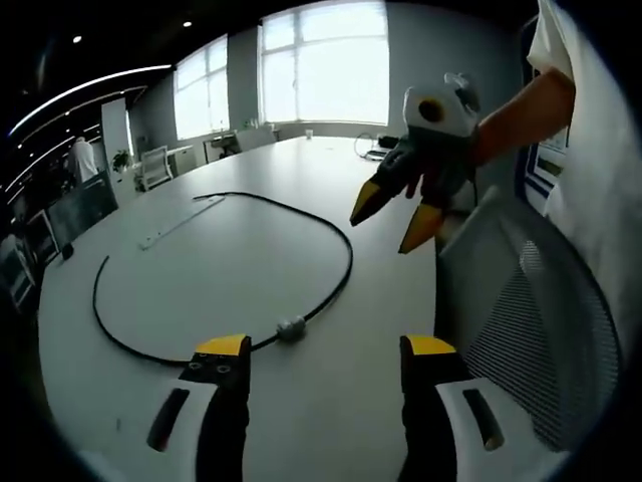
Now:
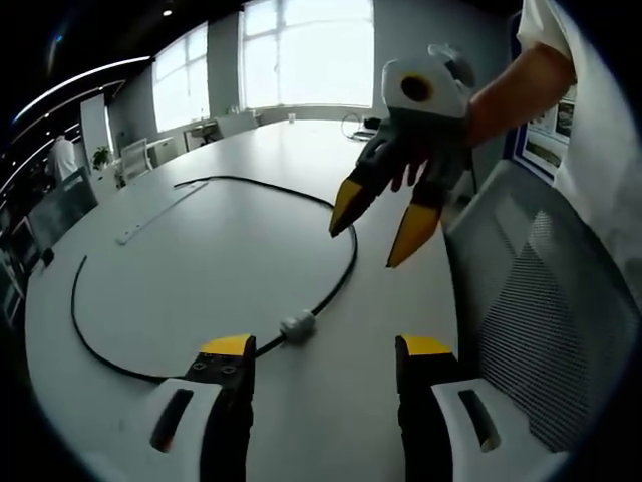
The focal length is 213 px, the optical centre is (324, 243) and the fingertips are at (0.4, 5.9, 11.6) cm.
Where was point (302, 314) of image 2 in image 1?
[295, 319]
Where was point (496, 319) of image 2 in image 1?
[475, 336]
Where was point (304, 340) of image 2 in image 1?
[296, 340]
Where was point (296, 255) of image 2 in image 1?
[299, 269]
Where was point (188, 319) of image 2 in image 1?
[200, 317]
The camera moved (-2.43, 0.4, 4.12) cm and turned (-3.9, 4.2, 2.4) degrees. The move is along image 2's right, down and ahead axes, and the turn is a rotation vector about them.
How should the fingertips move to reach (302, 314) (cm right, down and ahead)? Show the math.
In image 1: (295, 319)
Lens distortion: small
With the camera's turn undone = (295, 319) rotated by (3.9, -4.2, -2.4) degrees = (283, 305)
Disparity in x = 283 - 302 = -19 px
Pixels from centre = 283 - 324 = -41 px
Depth = (focal length * move right - pixels from centre * move ahead) / disparity = (213 * (-2.43) - (-41) * 4.12) / (-19) = (-517.59 - (-168.92)) / (-19) = -348.67 / (-19) = 18.4 cm
Right of the camera: about -2.0 cm
Down from the camera: about 6.4 cm
Offset = (right, down, depth) - fingertips = (-2.0, 6.4, 18.4) - (0.4, 5.9, 11.6) = (-2.4, 0.5, 6.8) cm
Is that point where the fingertips would close? no
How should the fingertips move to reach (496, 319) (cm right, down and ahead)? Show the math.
In image 1: (475, 336)
Lens distortion: too large to triangulate
Depth: about 16.3 cm
Right of the camera: about 18.5 cm
Down from the camera: about 8.2 cm
Offset = (right, down, depth) - fingertips = (18.5, 8.2, 16.3) - (0.4, 5.9, 11.6) = (18.1, 2.3, 4.7) cm
Is that point where the fingertips would close? no
